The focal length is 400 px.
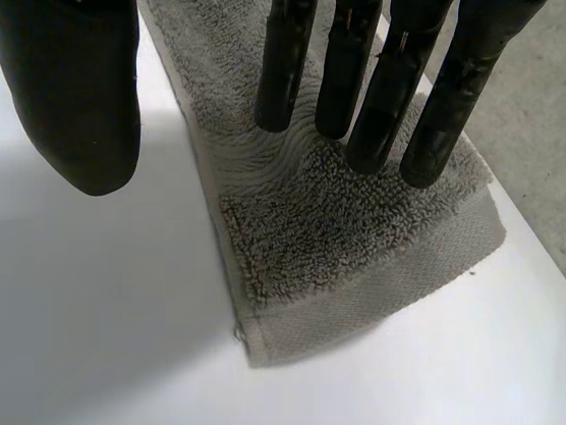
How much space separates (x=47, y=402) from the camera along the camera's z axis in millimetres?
218

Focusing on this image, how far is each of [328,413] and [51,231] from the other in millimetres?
217

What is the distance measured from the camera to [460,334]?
15.04 inches

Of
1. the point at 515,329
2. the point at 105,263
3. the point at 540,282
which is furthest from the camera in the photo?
the point at 540,282

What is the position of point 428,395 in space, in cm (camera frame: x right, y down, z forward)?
(12.0, 15.1, 33.1)

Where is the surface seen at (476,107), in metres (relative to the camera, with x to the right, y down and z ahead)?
(0.306, -0.165, 0.618)

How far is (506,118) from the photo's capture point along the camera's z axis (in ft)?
1.95

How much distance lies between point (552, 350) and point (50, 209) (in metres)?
0.52

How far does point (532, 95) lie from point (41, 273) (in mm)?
641

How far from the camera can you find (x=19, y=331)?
227 mm

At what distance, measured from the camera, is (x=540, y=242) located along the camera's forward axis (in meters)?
0.60

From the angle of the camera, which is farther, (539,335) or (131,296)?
(539,335)

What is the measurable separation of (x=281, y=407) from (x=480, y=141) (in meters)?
0.53

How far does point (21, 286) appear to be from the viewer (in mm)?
236

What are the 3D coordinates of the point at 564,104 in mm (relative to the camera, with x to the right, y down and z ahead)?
(398, -153, 549)

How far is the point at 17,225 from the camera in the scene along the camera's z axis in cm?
24.7

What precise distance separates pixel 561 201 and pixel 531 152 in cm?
8.2

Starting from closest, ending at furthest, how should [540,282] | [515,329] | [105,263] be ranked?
[105,263] → [515,329] → [540,282]

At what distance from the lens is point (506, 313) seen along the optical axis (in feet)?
1.45

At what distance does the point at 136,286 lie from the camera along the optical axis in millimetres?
262

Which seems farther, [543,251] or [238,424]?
[543,251]

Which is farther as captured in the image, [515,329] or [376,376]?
[515,329]

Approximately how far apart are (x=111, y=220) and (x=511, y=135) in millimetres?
578
